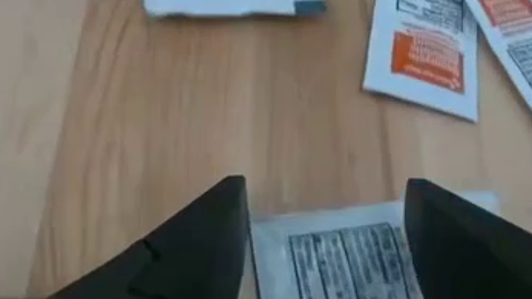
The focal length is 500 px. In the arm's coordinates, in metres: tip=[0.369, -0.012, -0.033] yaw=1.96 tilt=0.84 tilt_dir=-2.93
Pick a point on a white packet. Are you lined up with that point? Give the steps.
White packet: at (353, 279)
Spot straight below the gripper: (323, 198)
Error right in the image ≈ 0.007 m
Error up in the image ≈ -0.017 m
Image right, in the arm's axes = (cos(yaw), sin(yaw)) = (cos(1.96), sin(1.96)) = (-0.379, 0.925)
Image up, in the arm's axes = (-sin(yaw), cos(yaw)) = (-0.925, -0.379)
Move = error right × image right + error up × image up = 0.007 × (-0.379, 0.925) + (-0.017) × (-0.925, -0.379) = (0.013, 0.013) m
Target = tip + move = (0.369, -0.012) + (0.013, 0.013) = (0.382, 0.001) m
Length of the move = √(0.013² + 0.013²) = 0.018 m
Lined up (within 0.02 m)? 0.018 < 0.02, so yes
